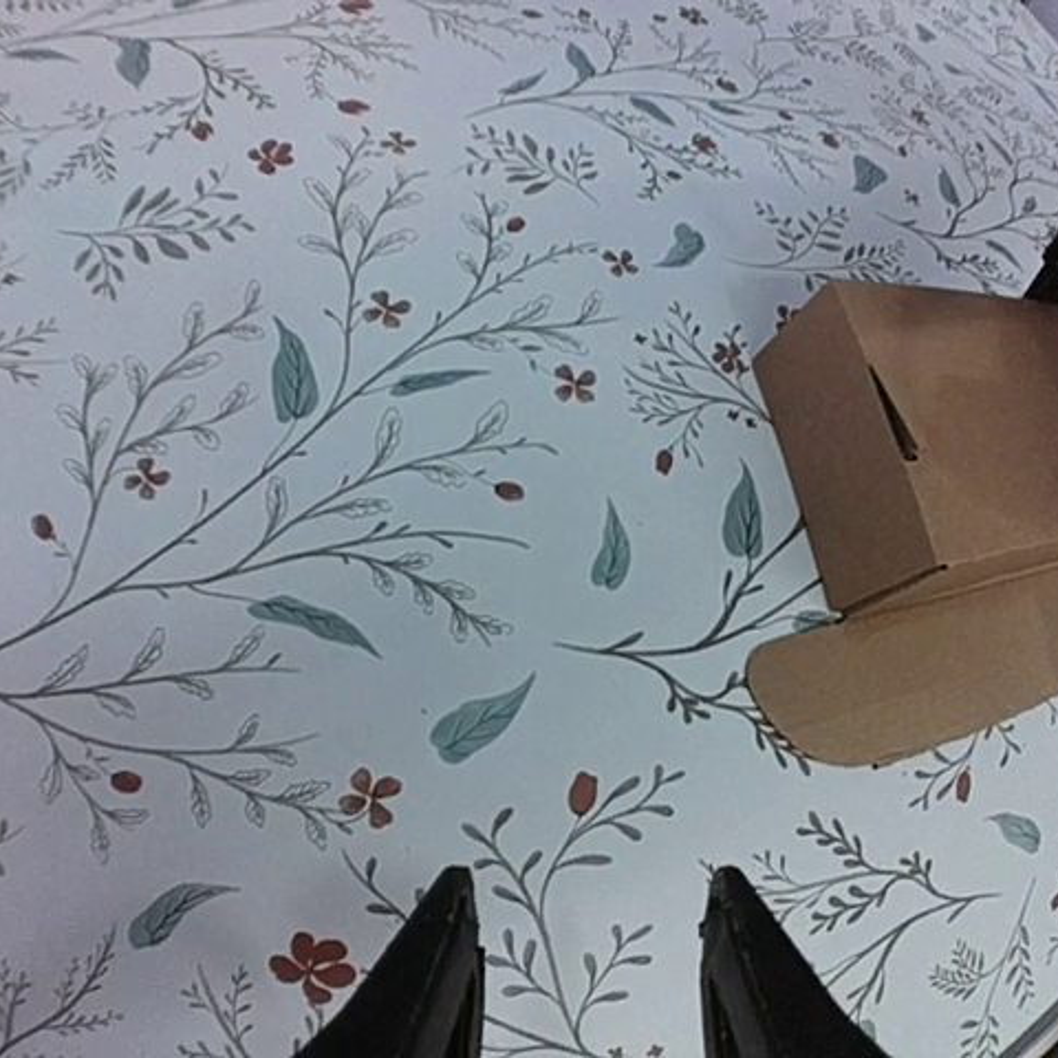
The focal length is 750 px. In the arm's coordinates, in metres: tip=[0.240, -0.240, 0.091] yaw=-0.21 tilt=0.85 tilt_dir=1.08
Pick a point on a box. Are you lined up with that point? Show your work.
Box: at (966, 446)
Going straight down, the gripper lands at: (483, 854)
Gap right in the image ≈ 0.127 m
Gap up in the image ≈ 0.108 m
Image right, in the arm's axes = (cos(yaw), sin(yaw)) = (cos(-0.21), sin(-0.21)) = (0.978, -0.208)
Image up, in the arm's axes = (-sin(yaw), cos(yaw)) = (0.208, 0.978)
Move = gap right × image right + gap up × image up = 0.127 × (0.978, -0.208) + 0.108 × (0.208, 0.978) = (0.147, 0.079) m
New position = tip + move = (0.240, -0.240) + (0.147, 0.079) = (0.387, -0.161) m
Length of the move = √(0.147² + 0.079²) = 0.167 m
Lined up (within 0.02 m)? 0.167 ≥ 0.02, so no
